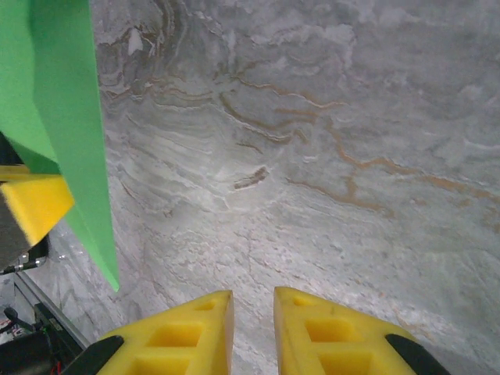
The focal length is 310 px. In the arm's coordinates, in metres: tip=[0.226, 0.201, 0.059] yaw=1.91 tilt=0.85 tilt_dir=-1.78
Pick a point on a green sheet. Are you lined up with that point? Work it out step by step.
Green sheet: pixel (51, 123)
Going straight down, the gripper lands at: (331, 268)
Gap right in the image ≈ -0.113 m
Gap up in the image ≈ 0.067 m
Image right, in the arm's axes = (cos(yaw), sin(yaw)) = (cos(1.91), sin(1.91)) = (-0.333, 0.943)
Image up, in the arm's axes = (-sin(yaw), cos(yaw)) = (-0.943, -0.333)
Move = gap right * image right + gap up * image up = -0.113 * (-0.333, 0.943) + 0.067 * (-0.943, -0.333) = (-0.026, -0.129) m
Target = tip + move = (0.226, 0.201) + (-0.026, -0.129) = (0.200, 0.072) m
Length of the move = sqrt((-0.026)^2 + (-0.129)^2) = 0.132 m
Lined up (within 0.02 m)? 0.132 >= 0.02, so no
